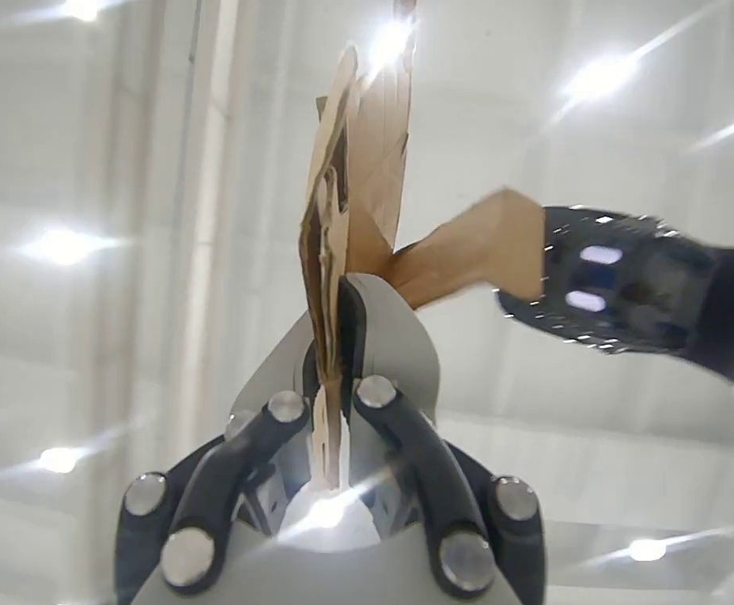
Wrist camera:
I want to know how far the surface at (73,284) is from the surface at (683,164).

Close to 21.1 feet.

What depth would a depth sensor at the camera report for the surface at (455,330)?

Looks like 14.1 feet.

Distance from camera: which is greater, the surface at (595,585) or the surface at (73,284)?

The surface at (595,585), by depth.

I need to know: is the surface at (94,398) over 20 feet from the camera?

No

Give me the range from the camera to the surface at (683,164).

Approximately 13.9 feet.

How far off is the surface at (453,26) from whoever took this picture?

Close to 13.3 feet.

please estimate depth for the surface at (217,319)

Its depth is about 13.7 feet.

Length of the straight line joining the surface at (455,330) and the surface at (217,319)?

Estimated: 8.7 feet.

